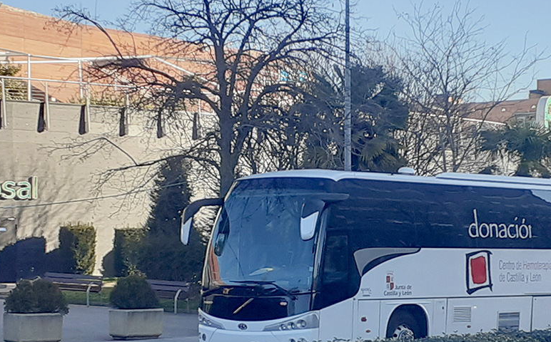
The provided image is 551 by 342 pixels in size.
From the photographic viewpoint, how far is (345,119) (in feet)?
72.5

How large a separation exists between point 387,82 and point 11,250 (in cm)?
1595

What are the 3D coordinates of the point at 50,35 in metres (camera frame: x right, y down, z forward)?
(-11.59, -6.99, 48.85)

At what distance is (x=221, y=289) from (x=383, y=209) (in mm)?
3056

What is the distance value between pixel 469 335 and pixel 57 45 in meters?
41.7

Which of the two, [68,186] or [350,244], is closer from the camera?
[350,244]

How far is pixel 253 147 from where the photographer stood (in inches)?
947

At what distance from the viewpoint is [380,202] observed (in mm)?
15554

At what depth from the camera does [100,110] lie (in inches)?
1470

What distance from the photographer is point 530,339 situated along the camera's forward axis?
33.5ft

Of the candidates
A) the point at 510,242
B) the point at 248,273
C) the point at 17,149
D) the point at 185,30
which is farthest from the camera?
the point at 17,149

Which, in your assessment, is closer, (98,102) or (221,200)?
(221,200)

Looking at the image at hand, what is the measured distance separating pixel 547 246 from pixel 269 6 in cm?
801

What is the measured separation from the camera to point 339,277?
1445 centimetres

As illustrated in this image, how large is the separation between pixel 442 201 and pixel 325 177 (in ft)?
8.56

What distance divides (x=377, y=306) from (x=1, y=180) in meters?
23.0

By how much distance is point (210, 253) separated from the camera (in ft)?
49.6

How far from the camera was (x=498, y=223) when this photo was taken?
56.9ft

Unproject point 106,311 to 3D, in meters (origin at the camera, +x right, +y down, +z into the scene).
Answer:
(-4.59, 3.82, 25.61)

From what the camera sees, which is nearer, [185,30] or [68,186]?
[185,30]

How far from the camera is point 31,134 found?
35574 mm

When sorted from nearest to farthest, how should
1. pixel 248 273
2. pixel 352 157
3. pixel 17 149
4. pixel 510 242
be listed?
pixel 248 273 < pixel 510 242 < pixel 352 157 < pixel 17 149

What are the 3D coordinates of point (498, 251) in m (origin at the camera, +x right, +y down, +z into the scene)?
(4.10, 1.48, 17.19)
